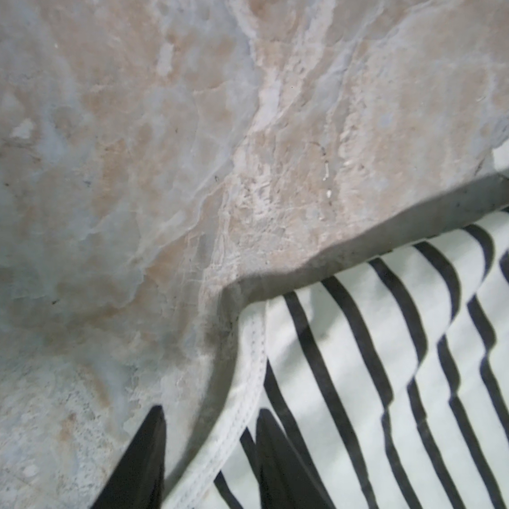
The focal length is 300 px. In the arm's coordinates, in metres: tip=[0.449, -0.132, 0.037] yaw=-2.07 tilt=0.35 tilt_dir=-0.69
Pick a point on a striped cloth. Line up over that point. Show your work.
Striped cloth: at (446, 373)
Spot straight below the gripper: (201, 370)
Offset right in the picture ≈ 0.106 m
Offset up in the picture ≈ -0.005 m
Picture right, in the arm's axes = (cos(yaw), sin(yaw)) = (cos(-2.07), sin(-2.07)) = (-0.479, -0.878)
Picture up, in the arm's axes = (-sin(yaw), cos(yaw)) = (0.878, -0.479)
Move = offset right × picture right + offset up × picture up = 0.106 × (-0.479, -0.878) + (-0.005) × (0.878, -0.479) = (-0.055, -0.091) m
Target = tip + move = (0.449, -0.132) + (-0.055, -0.091) = (0.394, -0.223) m
Length of the move = √((-0.055)² + (-0.091)²) = 0.106 m
Lined up to begin with (within 0.02 m)? 0.106 ≥ 0.02, so no
